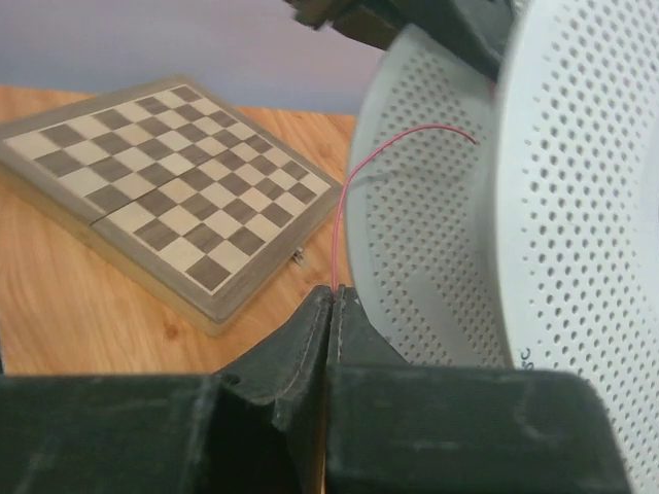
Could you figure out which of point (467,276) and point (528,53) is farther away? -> point (467,276)
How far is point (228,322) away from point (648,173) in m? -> 0.346
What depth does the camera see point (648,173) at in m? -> 0.117
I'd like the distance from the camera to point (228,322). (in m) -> 0.401
